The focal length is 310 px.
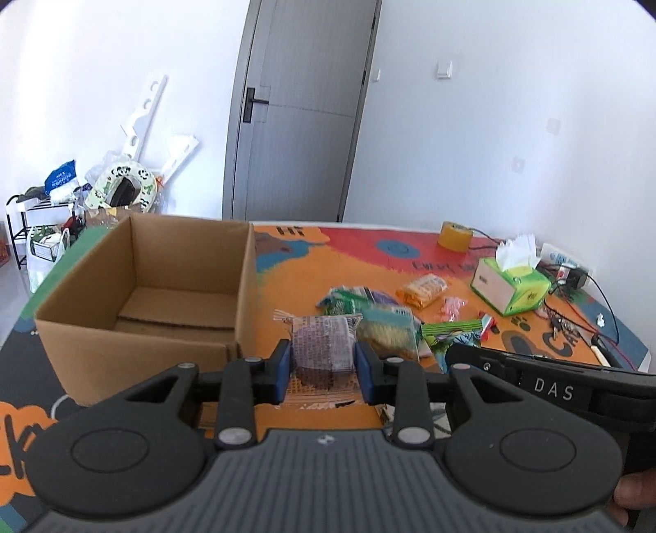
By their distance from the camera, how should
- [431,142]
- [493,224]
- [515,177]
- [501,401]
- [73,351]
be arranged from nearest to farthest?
[501,401], [73,351], [515,177], [493,224], [431,142]

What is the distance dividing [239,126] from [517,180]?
157.6 cm

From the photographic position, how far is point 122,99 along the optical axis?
1326mm

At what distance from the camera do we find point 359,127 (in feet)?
6.33

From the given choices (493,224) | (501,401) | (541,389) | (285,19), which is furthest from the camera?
(285,19)

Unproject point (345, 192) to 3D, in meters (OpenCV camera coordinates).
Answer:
(0.145, -0.597, 2.161)

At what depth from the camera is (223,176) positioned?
1.82m

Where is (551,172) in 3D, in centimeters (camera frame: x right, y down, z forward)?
(71.9, -32.2, 73.1)

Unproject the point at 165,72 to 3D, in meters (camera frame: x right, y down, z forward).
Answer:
(-0.956, -1.212, 1.352)

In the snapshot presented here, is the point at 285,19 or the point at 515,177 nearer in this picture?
the point at 515,177

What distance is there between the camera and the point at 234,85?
5.087 feet

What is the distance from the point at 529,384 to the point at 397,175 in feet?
5.23

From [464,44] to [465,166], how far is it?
1.940 ft

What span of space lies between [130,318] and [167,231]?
0.353 feet

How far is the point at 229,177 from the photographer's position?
183.5 centimetres

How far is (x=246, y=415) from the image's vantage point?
0.221ft

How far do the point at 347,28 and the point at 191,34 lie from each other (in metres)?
1.01

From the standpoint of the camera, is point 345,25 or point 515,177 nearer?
point 515,177

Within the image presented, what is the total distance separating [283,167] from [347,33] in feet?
3.47

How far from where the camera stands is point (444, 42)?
41.73 inches

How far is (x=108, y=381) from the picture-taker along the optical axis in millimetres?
159

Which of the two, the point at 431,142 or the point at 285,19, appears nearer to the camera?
the point at 431,142

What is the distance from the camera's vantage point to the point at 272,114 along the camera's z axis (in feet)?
5.66
